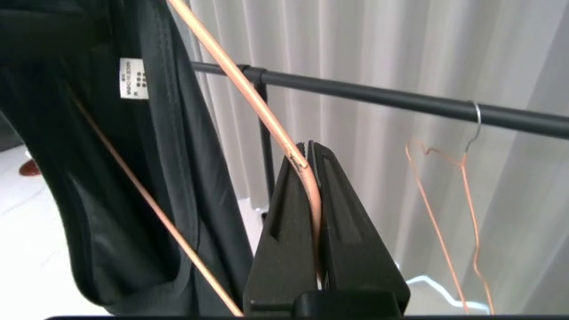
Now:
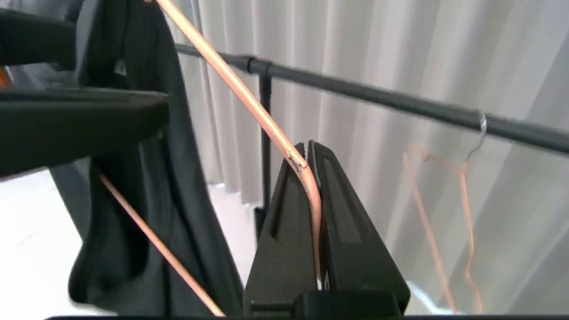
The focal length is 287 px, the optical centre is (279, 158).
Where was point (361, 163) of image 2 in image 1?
[365, 163]
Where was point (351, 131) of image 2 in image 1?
[353, 132]
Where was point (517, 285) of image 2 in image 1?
[534, 277]
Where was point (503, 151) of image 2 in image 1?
[508, 142]
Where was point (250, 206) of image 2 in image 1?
[260, 211]
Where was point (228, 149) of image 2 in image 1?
[233, 159]
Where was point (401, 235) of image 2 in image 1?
[412, 233]
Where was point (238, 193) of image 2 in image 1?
[248, 198]
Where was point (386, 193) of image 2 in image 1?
[392, 192]
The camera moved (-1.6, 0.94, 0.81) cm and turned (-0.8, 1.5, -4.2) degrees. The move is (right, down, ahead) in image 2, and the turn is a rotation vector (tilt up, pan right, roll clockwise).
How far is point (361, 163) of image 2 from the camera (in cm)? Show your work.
Match in image 1: (365, 163)
Lens distortion: small
Without the rotation = (365, 163) rotated by (0.8, -1.5, 4.2) degrees = (356, 165)
Parallax in x = 356 − 361 = -5 px, too small to triangulate
Depth by eye ≈ 119.6 cm
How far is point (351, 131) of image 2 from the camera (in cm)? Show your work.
Match in image 1: (353, 132)
Lens distortion: small
Without the rotation = (353, 132) rotated by (0.8, -1.5, 4.2) degrees = (347, 133)
Parallax in x = 347 − 351 = -4 px, too small to triangulate
Depth by eye ≈ 116.4 cm
